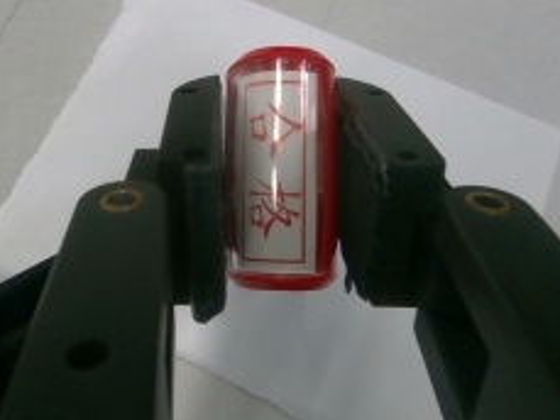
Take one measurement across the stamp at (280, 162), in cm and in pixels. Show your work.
True size ≈ 4.7 cm
Endpoints: (280, 47), (280, 289)
Apparent size = 289 - 47 = 242 px
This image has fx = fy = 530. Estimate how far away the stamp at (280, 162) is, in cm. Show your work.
Depth = focal length × true size / apparent size = 530 × 4.7 / 242 = 10.3 cm
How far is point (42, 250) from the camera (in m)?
0.151
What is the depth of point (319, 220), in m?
0.101
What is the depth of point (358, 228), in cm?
9.3
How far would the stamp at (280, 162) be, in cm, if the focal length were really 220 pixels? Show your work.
Depth = focal length × true size / apparent size = 220 × 4.7 / 242 = 4.3 cm
